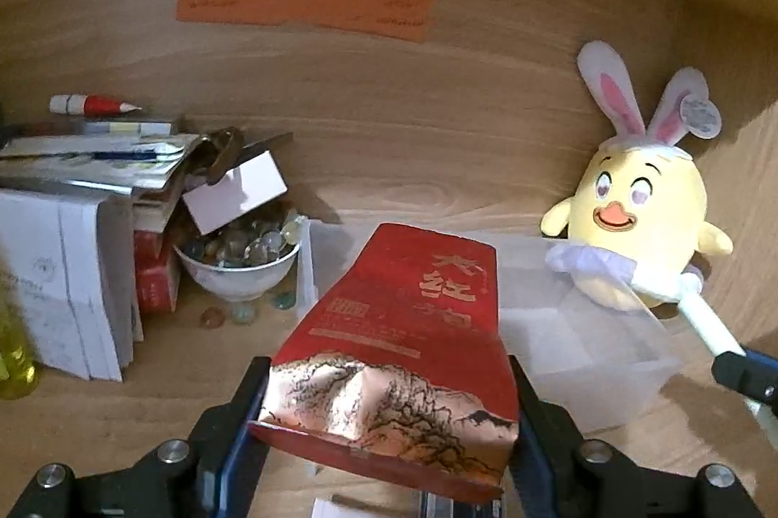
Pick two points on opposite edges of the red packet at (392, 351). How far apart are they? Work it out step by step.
Real size ≈ 5.1 cm
Edge pixels: (297, 326), (513, 383)
Size in pixels = √((513 − 297)² + (383 − 326)²) = 223 px
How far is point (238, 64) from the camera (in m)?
0.32
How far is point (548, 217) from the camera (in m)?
0.48
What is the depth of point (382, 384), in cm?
8.6
